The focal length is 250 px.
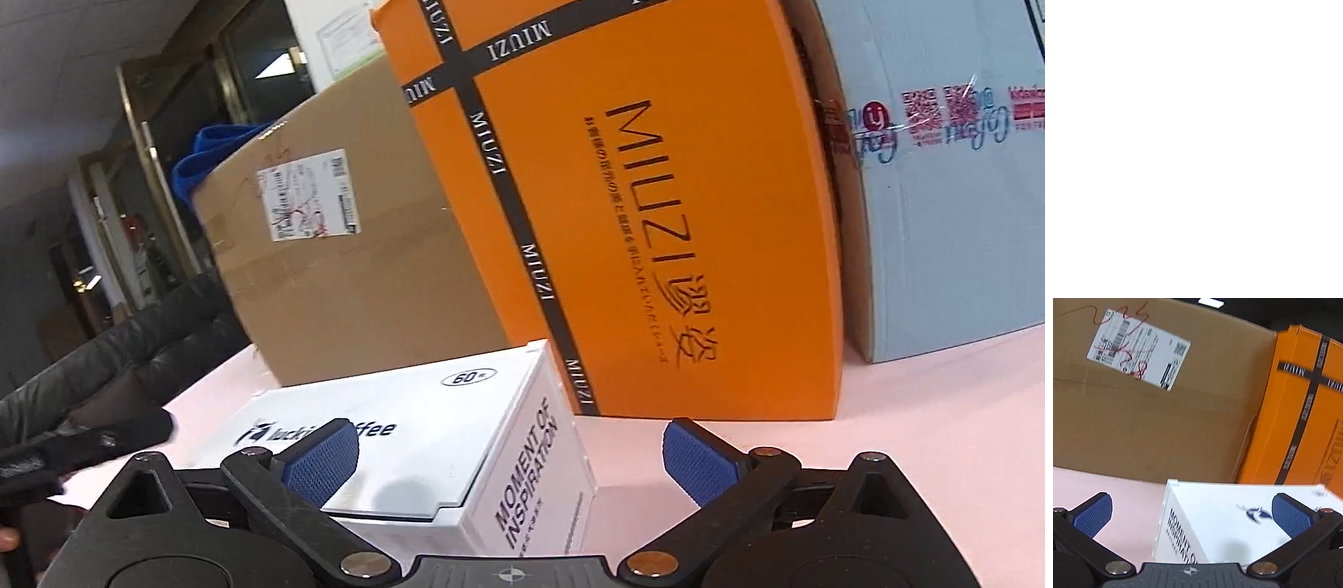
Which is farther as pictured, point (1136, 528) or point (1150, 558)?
point (1136, 528)

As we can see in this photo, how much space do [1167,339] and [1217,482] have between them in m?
0.25

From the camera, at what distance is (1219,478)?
1.388ft

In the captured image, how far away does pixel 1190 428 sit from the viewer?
37.6 centimetres

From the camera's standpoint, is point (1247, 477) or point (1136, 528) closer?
point (1136, 528)

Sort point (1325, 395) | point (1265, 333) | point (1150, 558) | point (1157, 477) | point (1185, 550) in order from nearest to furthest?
point (1185, 550) → point (1150, 558) → point (1325, 395) → point (1265, 333) → point (1157, 477)

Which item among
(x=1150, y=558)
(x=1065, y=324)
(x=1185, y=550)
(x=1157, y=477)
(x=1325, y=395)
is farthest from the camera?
(x=1157, y=477)

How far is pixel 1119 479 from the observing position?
15.04 inches

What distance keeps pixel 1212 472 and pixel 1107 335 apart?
0.884ft

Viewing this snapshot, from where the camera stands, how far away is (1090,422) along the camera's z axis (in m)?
0.34

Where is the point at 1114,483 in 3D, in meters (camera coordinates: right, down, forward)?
(-0.128, 0.063, 0.367)

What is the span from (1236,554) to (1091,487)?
26.1cm

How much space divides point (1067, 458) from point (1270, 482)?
0.32 metres

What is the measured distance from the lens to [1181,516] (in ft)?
0.61

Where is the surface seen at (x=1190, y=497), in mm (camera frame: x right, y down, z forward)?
(-6, 46, 205)

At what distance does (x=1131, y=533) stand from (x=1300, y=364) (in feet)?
1.00

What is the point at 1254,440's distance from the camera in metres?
0.39

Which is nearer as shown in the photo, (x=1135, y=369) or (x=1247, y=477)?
(x=1135, y=369)

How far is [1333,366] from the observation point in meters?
0.31

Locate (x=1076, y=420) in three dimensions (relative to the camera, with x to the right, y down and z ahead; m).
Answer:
(-0.177, -0.033, 0.334)

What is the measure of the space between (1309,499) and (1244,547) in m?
0.14

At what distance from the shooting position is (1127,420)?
35.1cm

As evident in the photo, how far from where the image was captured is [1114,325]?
0.989 feet
